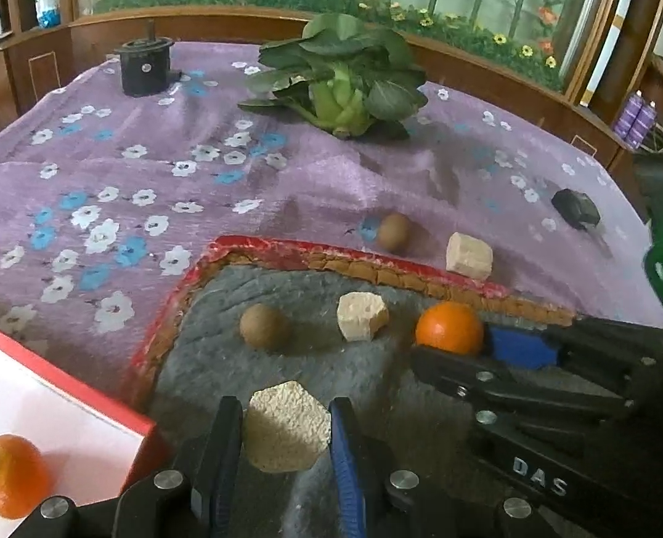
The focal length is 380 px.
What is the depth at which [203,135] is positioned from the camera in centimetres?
31.7

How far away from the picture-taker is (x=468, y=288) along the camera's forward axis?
0.232 m

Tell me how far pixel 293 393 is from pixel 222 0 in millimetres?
1310

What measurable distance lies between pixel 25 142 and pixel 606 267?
0.608 m

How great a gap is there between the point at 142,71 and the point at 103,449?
0.402 m

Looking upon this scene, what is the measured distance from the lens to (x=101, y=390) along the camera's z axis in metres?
0.147

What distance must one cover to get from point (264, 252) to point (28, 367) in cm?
14.3

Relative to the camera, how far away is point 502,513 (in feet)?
0.208

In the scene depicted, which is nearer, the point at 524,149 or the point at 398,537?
the point at 398,537

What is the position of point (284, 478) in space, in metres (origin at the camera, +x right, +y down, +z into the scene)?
(-0.018, 0.085, 0.137)

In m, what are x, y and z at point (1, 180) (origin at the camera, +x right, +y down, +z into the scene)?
(-0.286, -0.093, 0.236)

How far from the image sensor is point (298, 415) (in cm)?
11.2

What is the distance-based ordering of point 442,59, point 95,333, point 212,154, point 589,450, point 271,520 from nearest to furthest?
point 589,450, point 271,520, point 95,333, point 212,154, point 442,59

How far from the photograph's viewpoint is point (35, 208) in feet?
0.725

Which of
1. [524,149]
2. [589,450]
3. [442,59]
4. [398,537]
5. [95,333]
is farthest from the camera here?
[442,59]

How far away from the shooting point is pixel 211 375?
6.36 inches

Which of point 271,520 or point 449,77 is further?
point 449,77

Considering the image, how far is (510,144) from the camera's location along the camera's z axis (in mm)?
479

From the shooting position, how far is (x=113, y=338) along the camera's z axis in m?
0.169

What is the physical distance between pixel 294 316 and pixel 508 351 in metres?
0.113

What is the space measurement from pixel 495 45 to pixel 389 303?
4.416 feet

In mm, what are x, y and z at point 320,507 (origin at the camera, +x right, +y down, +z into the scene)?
(-2, 95, 131)
